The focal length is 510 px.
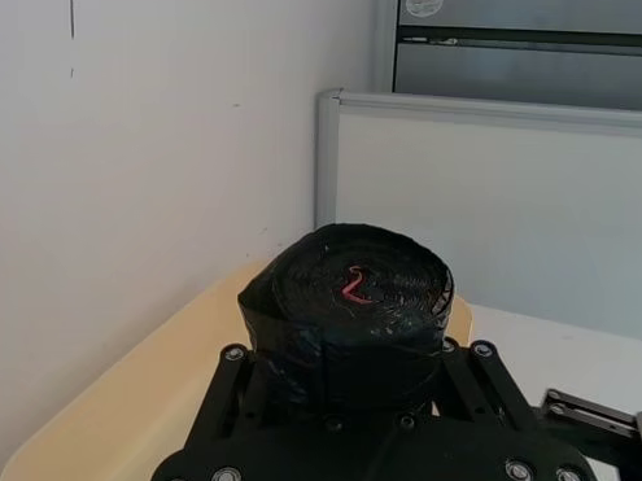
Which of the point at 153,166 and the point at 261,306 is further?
the point at 153,166

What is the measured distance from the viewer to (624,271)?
74.1 cm

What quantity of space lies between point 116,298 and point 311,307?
382 millimetres

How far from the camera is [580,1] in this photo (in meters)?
0.944

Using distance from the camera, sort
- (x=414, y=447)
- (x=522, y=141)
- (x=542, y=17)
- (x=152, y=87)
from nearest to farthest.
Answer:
(x=414, y=447) < (x=152, y=87) < (x=522, y=141) < (x=542, y=17)

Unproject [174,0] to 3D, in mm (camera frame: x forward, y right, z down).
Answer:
(454, -126, -207)

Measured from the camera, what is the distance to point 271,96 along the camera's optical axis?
2.151ft

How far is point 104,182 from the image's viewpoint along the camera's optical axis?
1.408 feet

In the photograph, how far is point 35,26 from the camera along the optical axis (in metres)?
0.341

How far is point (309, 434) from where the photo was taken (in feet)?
0.441

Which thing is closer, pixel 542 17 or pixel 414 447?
pixel 414 447

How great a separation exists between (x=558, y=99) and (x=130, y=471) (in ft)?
3.211

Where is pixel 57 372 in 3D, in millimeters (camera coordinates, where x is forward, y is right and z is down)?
(420, -213, 108)

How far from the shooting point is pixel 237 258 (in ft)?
2.164

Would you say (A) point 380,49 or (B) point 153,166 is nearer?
(B) point 153,166

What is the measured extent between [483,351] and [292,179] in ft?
2.056

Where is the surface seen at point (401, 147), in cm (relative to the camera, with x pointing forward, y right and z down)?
(79.6, 12.6, -14.5)

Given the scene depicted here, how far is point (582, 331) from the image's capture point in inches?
27.92

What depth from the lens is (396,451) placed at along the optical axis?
12.9 cm

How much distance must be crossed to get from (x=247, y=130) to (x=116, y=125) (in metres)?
0.213

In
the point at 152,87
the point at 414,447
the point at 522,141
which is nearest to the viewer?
the point at 414,447

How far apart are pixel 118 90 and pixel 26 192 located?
0.364 ft

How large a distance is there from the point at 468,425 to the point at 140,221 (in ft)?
1.335
